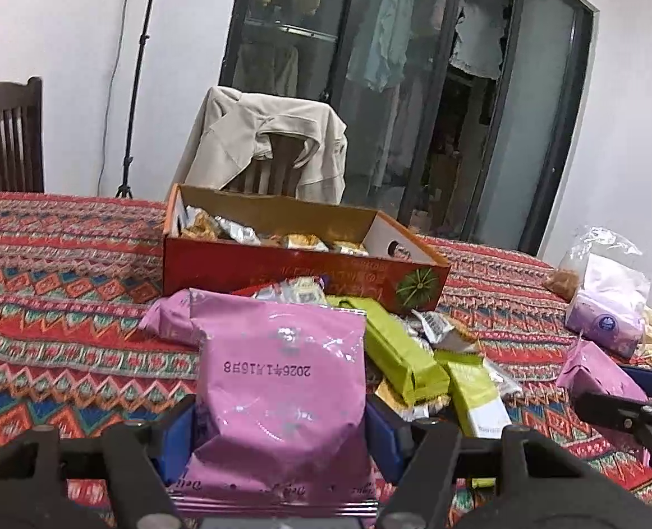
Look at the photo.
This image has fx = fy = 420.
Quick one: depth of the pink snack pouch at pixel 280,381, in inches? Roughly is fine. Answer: 5 inches
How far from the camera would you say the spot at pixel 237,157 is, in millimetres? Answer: 1282 millimetres
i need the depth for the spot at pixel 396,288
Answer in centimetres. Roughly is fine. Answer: 46 centimetres
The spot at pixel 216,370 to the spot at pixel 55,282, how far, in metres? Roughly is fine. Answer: 0.34 metres
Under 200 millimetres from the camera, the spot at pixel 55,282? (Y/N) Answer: N
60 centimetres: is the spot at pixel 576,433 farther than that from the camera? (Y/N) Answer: N
